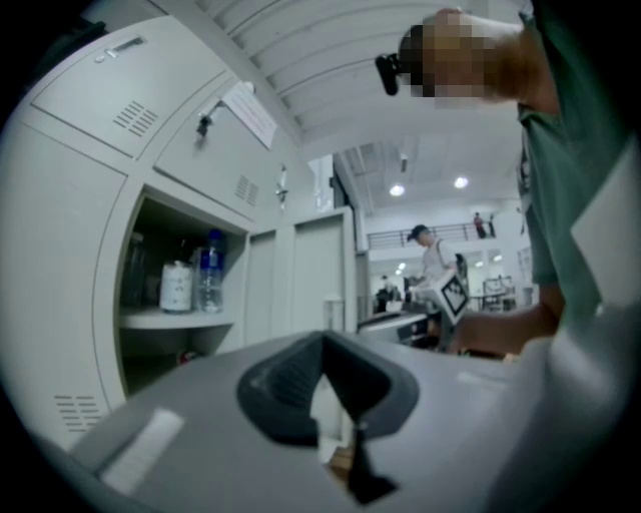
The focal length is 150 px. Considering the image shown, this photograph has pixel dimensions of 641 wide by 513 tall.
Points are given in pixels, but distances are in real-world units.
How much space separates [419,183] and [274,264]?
21.834 feet

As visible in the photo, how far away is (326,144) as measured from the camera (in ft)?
4.31

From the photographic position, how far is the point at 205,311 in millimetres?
318

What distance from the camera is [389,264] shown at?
6.25m

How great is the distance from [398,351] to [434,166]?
633.3cm

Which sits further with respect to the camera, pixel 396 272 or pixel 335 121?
pixel 396 272

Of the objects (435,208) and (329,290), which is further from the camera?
(435,208)

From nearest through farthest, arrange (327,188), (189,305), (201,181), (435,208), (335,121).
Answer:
(201,181)
(189,305)
(335,121)
(327,188)
(435,208)

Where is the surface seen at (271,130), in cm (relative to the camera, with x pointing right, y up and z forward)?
(-17.4, 43.8, 42.1)

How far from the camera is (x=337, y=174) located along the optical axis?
14.473ft

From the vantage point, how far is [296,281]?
0.867ft

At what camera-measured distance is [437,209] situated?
5.46 meters

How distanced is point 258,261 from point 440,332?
14.31 inches

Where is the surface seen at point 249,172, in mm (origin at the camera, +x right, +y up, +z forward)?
(-190, 220, 346)

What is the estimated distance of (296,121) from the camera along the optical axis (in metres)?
1.26

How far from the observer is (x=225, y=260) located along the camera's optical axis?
391 millimetres

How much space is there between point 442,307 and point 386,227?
6.85m

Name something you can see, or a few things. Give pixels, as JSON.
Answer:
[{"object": "jar", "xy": [176, 286]}, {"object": "water bottle", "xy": [208, 271]}]
